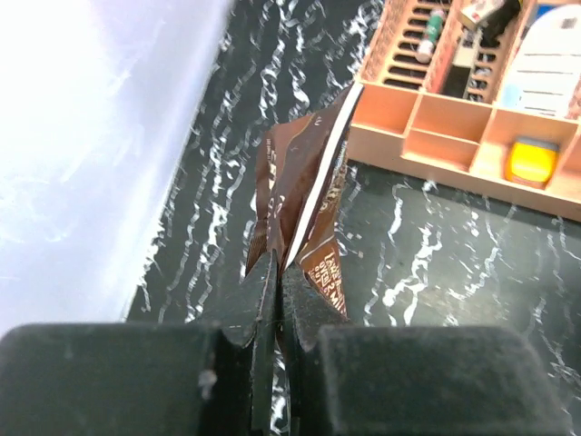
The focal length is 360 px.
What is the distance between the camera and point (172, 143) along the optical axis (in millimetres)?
586

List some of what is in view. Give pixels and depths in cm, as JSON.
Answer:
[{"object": "dark brown packet", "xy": [304, 195], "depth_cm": 13.2}]

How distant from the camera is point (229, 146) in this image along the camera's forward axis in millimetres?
561

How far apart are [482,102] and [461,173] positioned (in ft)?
0.389

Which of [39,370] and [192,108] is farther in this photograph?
[192,108]

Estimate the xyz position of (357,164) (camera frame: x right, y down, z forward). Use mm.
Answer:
(102, -77, 496)

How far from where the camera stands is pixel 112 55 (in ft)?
1.511

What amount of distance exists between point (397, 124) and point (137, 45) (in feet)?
1.243

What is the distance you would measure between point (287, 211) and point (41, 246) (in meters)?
0.397

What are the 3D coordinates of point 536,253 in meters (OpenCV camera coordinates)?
(0.290, 0.038, 0.404)

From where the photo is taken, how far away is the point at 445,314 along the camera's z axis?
40.7cm

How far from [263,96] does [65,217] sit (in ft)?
1.112

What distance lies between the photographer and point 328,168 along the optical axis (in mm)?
129

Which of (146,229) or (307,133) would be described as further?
(146,229)

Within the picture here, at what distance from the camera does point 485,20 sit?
0.503m

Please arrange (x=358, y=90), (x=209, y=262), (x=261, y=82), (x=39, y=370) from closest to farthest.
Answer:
(x=39, y=370)
(x=358, y=90)
(x=209, y=262)
(x=261, y=82)

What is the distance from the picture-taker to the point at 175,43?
0.571 metres

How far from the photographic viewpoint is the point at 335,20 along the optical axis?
0.594 m
